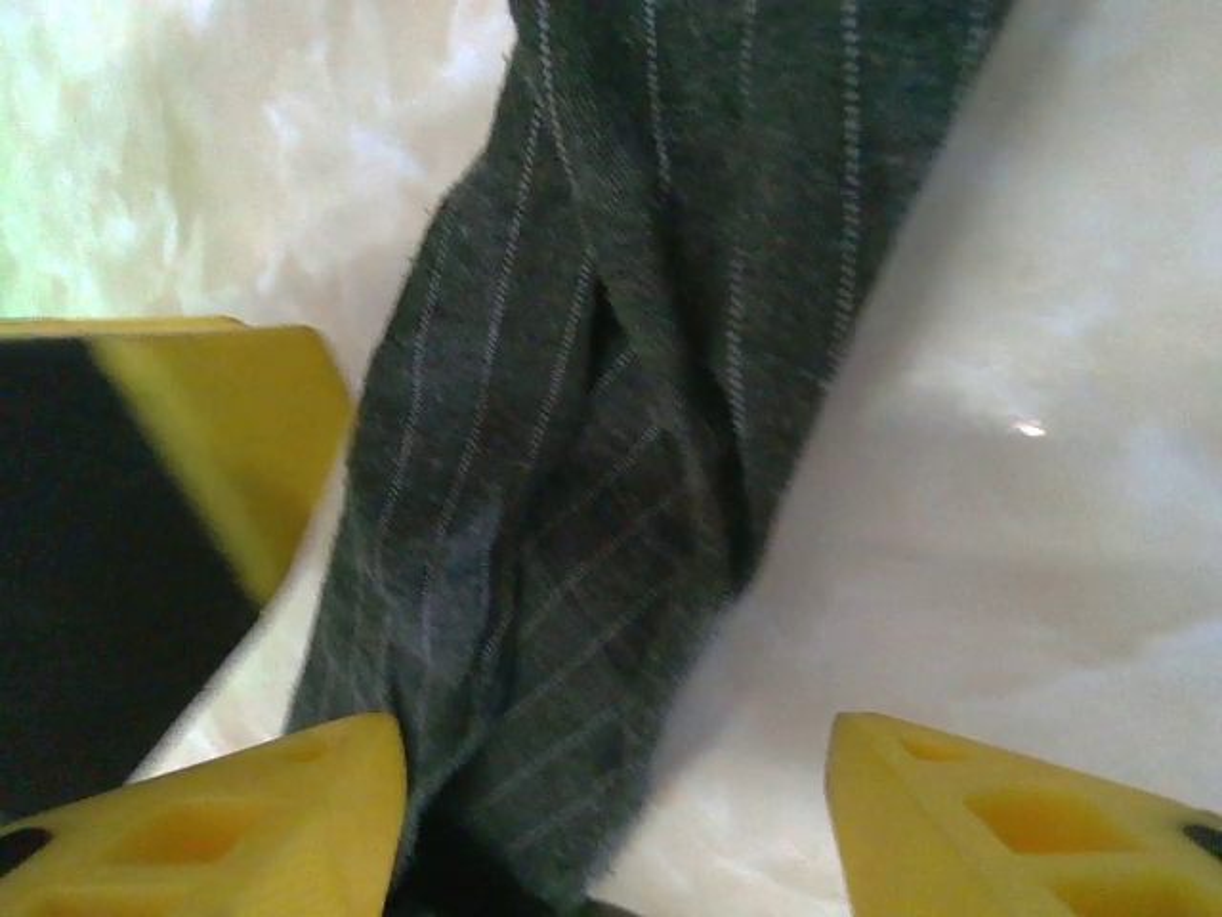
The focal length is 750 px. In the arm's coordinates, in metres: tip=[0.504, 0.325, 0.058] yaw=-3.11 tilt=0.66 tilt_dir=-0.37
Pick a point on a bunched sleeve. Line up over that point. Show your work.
Bunched sleeve: at (631, 384)
Going straight down, the gripper lands at: (758, 635)
Offset right in the image ≈ -0.022 m
Offset up in the image ≈ 0.042 m
Image right, in the arm's axes = (cos(yaw), sin(yaw)) = (cos(-3.11), sin(-3.11)) = (-1.000, -0.032)
Image up, in the arm's axes = (-sin(yaw), cos(yaw)) = (0.032, -1.000)
Move = offset right · image right + offset up · image up = -0.022 · (-1.000, -0.032) + 0.042 · (0.032, -1.000) = (0.023, -0.041) m
Target = tip + move = (0.504, 0.325) + (0.023, -0.041) = (0.527, 0.284) m
Length of the move = √(0.023² + (-0.041)²) = 0.047 m
Lined up to begin with (within 0.02 m)? 0.047 ≥ 0.02, so no
